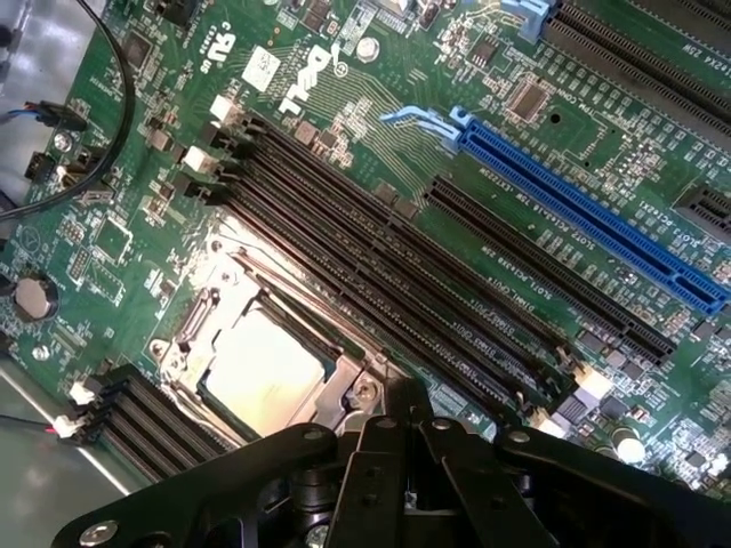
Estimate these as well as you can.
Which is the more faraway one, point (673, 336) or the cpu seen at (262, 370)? cpu seen at (262, 370)
